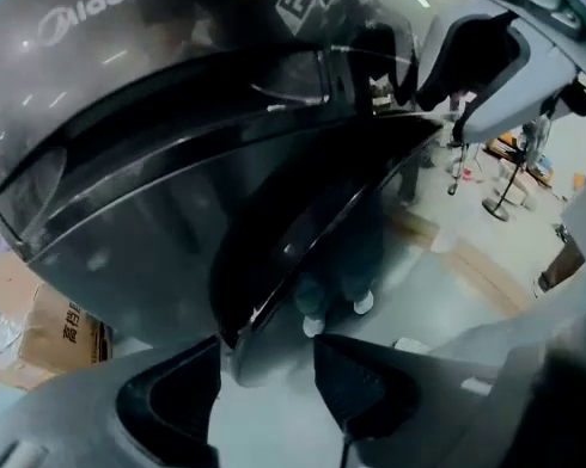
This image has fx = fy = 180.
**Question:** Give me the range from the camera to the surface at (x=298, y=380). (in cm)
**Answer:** around 55 centimetres

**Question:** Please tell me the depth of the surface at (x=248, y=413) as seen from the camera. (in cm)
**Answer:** around 45 centimetres

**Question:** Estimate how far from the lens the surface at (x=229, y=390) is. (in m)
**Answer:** around 0.51 metres

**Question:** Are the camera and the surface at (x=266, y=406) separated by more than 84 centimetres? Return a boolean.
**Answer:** false

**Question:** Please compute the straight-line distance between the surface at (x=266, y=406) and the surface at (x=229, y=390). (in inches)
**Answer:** around 6 inches

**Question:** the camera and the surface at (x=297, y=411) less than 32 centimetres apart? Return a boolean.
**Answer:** false

